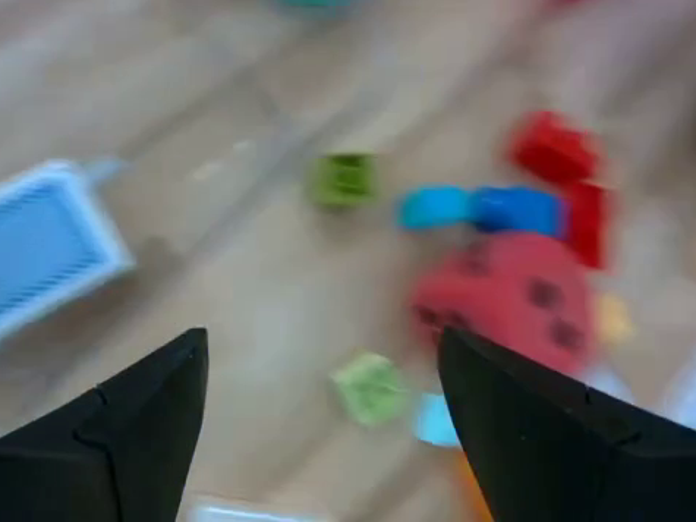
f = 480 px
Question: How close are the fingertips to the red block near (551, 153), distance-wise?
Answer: Around 32.0cm.

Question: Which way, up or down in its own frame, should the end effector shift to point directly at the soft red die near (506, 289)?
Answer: Down.

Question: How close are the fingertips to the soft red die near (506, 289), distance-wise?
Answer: Around 19.3cm.

